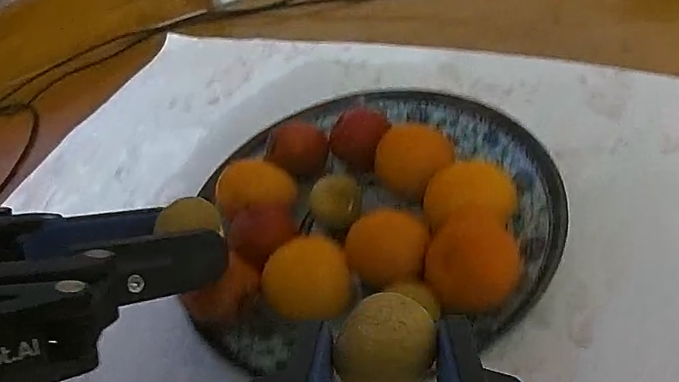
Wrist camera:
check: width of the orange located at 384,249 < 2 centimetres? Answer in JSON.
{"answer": false}
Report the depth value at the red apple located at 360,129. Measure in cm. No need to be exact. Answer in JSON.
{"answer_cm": 25}
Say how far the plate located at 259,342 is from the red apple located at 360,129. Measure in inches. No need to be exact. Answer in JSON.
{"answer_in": 4}
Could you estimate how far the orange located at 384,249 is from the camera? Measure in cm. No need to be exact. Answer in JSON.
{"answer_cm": 20}
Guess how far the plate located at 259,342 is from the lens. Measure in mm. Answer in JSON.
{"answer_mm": 202}
